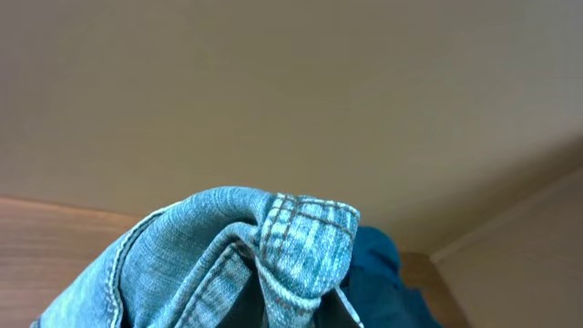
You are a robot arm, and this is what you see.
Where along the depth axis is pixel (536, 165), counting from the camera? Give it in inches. 27.5 inches
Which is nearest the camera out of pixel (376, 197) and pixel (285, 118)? pixel (285, 118)
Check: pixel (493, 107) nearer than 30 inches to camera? yes
